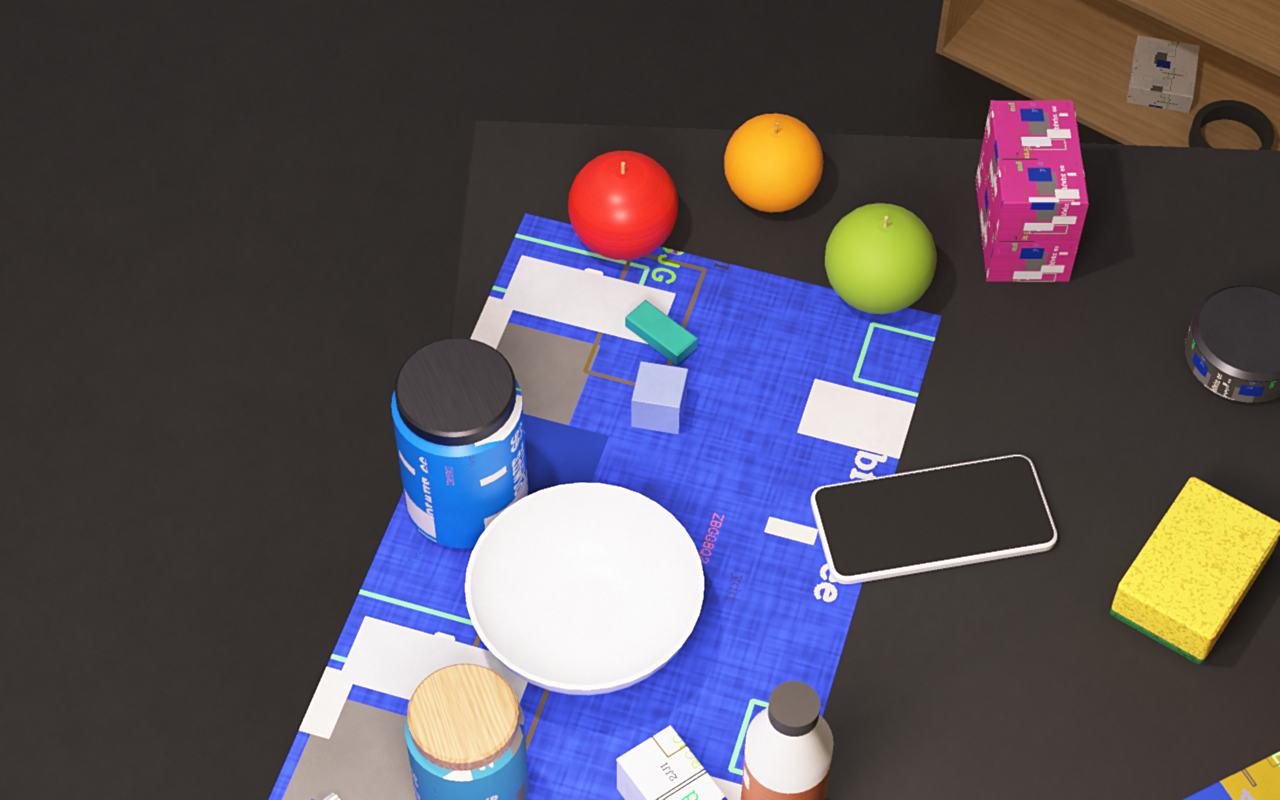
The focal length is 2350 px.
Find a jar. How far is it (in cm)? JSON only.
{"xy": [466, 737], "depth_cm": 140.0}
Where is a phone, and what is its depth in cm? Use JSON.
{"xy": [932, 519], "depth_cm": 160.8}
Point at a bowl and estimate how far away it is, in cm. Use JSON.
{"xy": [584, 588], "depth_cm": 158.1}
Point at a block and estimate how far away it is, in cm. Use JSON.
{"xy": [661, 332], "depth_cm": 169.0}
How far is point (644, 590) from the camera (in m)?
1.576
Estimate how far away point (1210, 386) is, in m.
1.673
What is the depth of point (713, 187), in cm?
178.6
